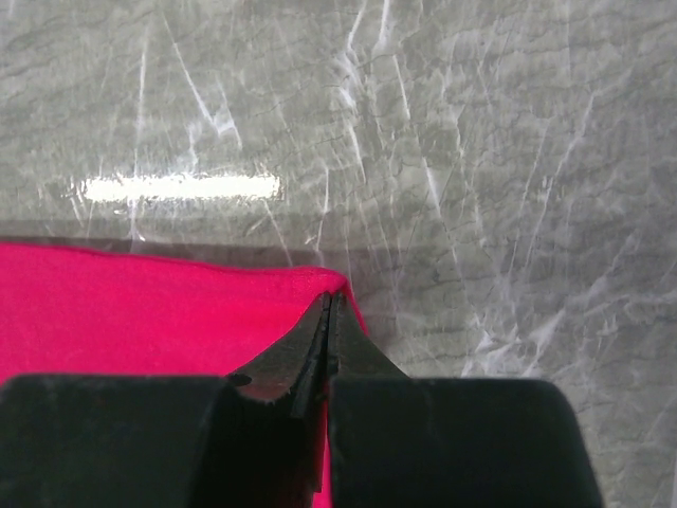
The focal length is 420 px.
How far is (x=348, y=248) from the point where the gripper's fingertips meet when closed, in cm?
4.6

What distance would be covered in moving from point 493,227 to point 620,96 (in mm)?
70

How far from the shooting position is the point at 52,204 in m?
0.208

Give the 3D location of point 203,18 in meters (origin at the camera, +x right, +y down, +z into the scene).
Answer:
(-0.063, -0.103, 0.182)

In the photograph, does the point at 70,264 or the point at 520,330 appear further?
the point at 70,264

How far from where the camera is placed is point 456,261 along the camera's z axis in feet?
0.607

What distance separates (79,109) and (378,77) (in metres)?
0.143

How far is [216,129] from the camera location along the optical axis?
190 millimetres

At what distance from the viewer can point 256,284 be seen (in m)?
0.195

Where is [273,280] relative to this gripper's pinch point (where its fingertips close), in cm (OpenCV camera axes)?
(-2.9, -0.5, 4.4)

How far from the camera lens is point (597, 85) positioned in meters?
0.165

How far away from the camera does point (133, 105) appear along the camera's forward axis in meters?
0.193

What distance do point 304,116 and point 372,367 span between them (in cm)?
13.2

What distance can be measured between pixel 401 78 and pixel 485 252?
0.083 metres

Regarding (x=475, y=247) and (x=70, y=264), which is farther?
(x=70, y=264)

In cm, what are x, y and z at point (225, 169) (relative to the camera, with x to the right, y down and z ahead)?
(-5.6, -3.8, 19.2)

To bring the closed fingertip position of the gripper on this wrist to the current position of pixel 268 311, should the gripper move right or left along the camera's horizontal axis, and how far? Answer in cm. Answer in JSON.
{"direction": "left", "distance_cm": 3.2}

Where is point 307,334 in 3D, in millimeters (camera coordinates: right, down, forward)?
(-10, 20, 102)

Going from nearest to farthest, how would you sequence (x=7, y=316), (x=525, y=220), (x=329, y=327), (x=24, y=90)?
(x=329, y=327) < (x=525, y=220) < (x=24, y=90) < (x=7, y=316)

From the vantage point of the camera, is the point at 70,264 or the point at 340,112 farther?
the point at 70,264

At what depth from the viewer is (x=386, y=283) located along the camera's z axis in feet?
0.627

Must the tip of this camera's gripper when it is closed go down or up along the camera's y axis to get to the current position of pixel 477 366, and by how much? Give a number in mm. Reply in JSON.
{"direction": "down", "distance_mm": 35}

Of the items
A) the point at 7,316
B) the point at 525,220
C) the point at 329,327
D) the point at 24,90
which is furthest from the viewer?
the point at 7,316

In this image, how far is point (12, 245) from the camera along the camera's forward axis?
21.1cm

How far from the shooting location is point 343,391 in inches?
1.31

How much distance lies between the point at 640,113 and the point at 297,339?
0.163m

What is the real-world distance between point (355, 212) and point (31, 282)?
17.3 cm
